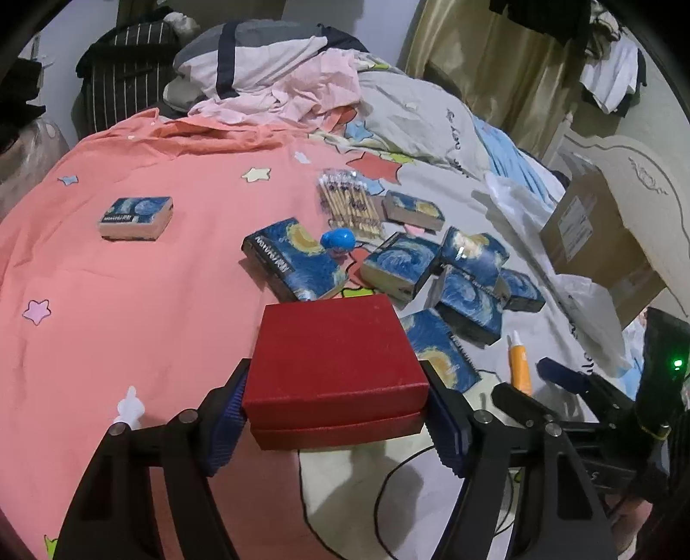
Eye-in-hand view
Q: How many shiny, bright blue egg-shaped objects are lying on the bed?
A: There is one.
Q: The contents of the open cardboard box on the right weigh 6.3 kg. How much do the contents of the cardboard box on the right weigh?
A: They weigh 6.3 kg.
Q: How much distance lies between point column 194, row 265 and the red box @ column 334, row 366, point to point (inches)? Answer in JSON.
A: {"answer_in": 5.5}
Q: Ranking the red box @ column 334, row 366 and point column 194, row 265 by distance from the camera, which comes out farther? Answer in JSON.
A: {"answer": "point column 194, row 265"}
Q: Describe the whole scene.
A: A bed with pink and white star-patterned bedding has many small boxes with blue and yellow swirling artwork scattered on it. Pillows and crumpled fabric are piled at the back, and a cardboard box sits to the right near a pale carved headboard. Clothes hang near a gold curtain in the background.
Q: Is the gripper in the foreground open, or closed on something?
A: It is closed on a red box.
